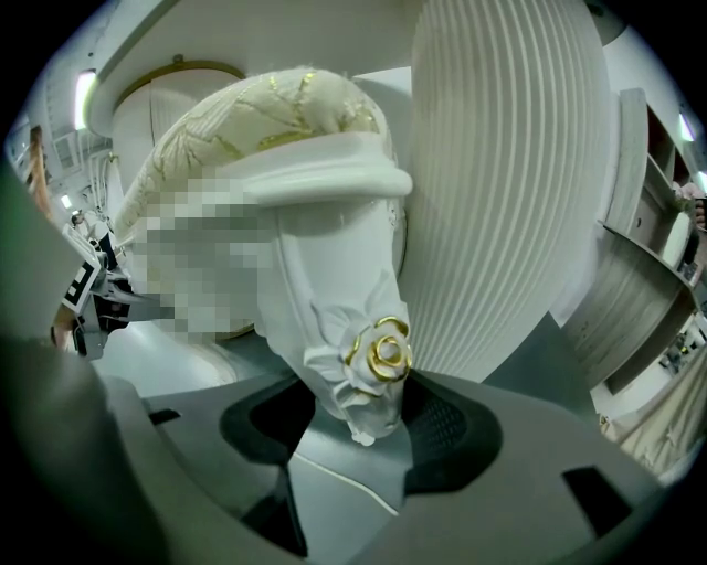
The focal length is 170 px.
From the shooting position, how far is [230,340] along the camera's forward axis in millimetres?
429
